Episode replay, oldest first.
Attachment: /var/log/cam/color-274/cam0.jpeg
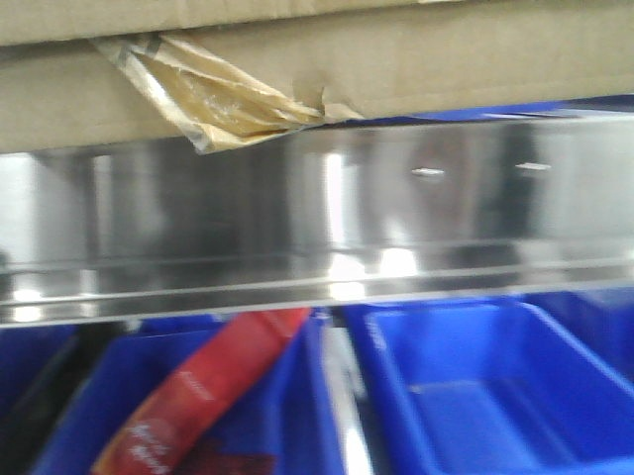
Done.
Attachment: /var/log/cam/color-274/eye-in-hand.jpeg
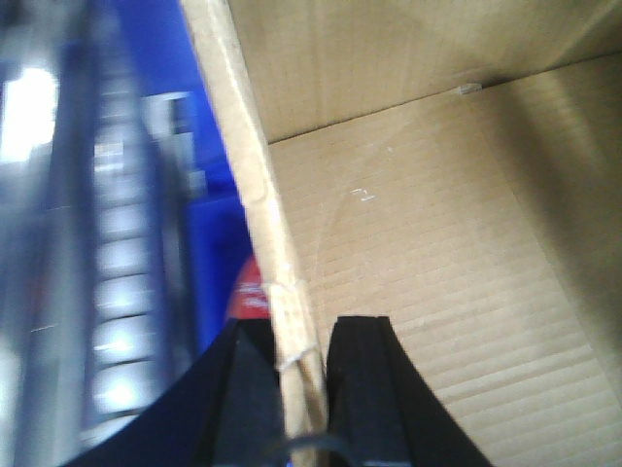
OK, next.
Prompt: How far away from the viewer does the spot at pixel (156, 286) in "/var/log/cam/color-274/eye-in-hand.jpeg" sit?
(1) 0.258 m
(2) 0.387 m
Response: (2) 0.387 m

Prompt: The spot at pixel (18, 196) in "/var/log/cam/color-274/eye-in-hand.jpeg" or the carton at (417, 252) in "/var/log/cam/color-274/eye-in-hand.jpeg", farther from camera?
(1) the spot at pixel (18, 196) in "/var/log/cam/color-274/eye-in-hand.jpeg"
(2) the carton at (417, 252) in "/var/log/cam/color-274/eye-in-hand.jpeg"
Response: (1) the spot at pixel (18, 196) in "/var/log/cam/color-274/eye-in-hand.jpeg"

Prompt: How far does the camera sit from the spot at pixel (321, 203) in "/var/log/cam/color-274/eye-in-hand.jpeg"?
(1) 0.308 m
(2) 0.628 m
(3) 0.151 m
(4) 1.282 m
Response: (1) 0.308 m

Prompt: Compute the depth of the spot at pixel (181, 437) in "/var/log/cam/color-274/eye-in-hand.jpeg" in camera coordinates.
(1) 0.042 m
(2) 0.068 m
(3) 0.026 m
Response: (2) 0.068 m

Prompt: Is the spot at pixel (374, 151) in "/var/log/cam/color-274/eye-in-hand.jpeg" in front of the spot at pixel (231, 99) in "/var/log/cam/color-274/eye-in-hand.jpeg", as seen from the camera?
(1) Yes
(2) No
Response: (2) No

